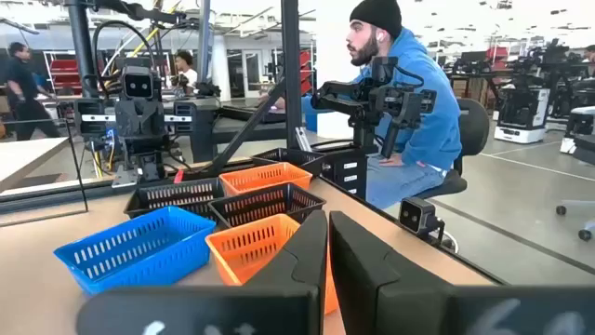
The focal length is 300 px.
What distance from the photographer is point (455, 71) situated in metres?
3.756

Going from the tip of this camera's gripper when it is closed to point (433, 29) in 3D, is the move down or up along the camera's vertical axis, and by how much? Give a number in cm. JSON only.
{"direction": "up", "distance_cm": 172.5}

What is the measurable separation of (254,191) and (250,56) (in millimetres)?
2853

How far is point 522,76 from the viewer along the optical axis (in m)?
3.551

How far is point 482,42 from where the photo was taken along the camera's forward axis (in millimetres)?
3673

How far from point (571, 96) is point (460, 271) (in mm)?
4318

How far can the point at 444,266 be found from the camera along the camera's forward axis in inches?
15.42

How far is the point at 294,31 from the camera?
2.315 ft

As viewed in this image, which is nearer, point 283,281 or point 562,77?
point 283,281

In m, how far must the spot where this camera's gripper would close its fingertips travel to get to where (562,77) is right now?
4.575

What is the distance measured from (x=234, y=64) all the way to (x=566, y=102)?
3799 millimetres

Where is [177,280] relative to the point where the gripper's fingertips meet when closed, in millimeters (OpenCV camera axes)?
(-165, 119, 267)

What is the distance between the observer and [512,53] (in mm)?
3692

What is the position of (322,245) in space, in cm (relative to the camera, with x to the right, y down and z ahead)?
(0.6, 1.9, 7.7)

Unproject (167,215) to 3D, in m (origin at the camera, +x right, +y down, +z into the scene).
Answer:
(-0.206, 0.070, 0.467)

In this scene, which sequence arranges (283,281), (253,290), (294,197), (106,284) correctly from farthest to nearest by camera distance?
1. (294,197)
2. (106,284)
3. (283,281)
4. (253,290)

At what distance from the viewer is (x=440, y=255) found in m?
0.412

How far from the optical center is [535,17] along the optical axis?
11.671 feet

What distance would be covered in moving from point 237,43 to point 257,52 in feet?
0.717

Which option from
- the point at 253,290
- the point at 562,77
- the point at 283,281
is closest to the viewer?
the point at 253,290

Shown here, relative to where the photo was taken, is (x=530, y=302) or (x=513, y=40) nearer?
(x=530, y=302)

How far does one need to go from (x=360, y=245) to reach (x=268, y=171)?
54.9 centimetres

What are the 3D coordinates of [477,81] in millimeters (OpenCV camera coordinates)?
(2216, -1112, 3732)

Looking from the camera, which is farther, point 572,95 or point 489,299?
point 572,95

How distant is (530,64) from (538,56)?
0.357ft

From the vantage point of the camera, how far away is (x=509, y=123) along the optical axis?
359.0 centimetres

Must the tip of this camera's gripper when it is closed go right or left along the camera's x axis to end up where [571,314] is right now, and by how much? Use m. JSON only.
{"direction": "right", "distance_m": 0.022}
